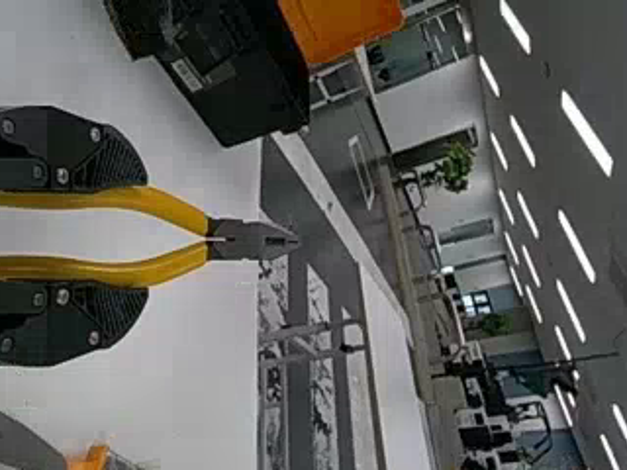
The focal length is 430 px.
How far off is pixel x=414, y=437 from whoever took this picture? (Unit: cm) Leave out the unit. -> 138.8
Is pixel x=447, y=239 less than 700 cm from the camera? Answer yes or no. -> no
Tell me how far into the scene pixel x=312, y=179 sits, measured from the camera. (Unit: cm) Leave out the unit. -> 395.7
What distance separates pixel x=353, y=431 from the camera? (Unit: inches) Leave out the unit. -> 123.0
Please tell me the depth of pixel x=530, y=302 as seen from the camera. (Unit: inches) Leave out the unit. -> 469.7
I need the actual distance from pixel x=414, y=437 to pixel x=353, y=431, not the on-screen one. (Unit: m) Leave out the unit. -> 1.905
